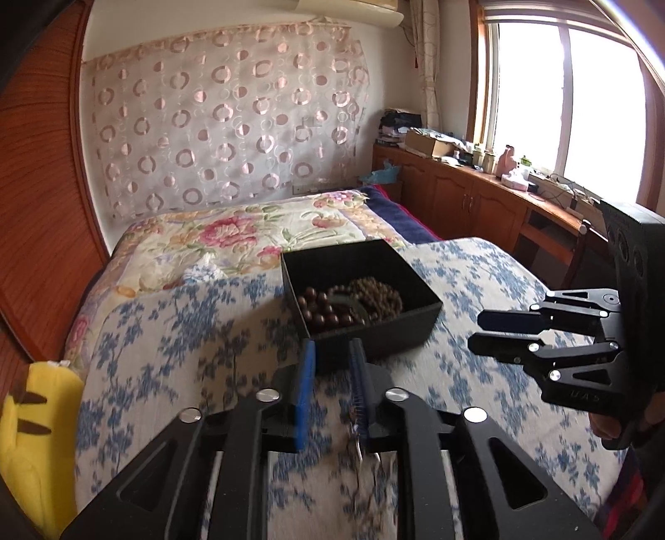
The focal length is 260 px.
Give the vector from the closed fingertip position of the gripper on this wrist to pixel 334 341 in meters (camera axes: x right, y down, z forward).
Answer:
(0.002, 0.011, 0.065)

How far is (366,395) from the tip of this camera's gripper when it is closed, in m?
0.05

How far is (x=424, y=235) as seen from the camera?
1.08m

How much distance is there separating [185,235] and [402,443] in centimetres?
125.5

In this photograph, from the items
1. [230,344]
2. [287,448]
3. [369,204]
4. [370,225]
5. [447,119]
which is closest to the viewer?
[287,448]

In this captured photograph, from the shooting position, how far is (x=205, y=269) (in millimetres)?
799

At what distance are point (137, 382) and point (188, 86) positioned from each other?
2.04 meters

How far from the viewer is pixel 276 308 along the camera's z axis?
11.57 inches

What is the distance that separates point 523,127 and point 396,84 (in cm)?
120.8

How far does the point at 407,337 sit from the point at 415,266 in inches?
6.51

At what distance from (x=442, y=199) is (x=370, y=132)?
989 mm

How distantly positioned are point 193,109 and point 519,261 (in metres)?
2.46

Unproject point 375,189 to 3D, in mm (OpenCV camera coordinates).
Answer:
(267, -572, 1479)

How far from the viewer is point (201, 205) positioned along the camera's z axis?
5.993 ft

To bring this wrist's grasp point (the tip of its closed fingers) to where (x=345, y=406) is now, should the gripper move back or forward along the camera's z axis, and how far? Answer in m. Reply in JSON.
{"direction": "forward", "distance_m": 0.070}

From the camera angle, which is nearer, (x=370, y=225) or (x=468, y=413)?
(x=468, y=413)

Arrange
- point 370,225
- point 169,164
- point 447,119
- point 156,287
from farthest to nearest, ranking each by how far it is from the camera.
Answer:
point 447,119, point 169,164, point 370,225, point 156,287

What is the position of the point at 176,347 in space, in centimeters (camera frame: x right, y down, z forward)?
(-17.1, 7.1, 23.8)

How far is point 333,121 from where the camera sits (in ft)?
5.98

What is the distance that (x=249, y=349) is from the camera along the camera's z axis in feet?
0.81

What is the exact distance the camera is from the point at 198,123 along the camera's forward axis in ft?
4.73

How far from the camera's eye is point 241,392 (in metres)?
0.20

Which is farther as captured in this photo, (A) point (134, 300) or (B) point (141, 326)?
(A) point (134, 300)

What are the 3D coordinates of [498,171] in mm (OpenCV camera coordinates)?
(1089, -729, 1306)

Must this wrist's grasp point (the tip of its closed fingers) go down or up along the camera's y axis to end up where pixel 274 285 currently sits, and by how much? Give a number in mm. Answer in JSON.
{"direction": "up", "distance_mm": 32}

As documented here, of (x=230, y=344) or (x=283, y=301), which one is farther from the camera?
(x=283, y=301)

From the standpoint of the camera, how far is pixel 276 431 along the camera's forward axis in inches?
2.64
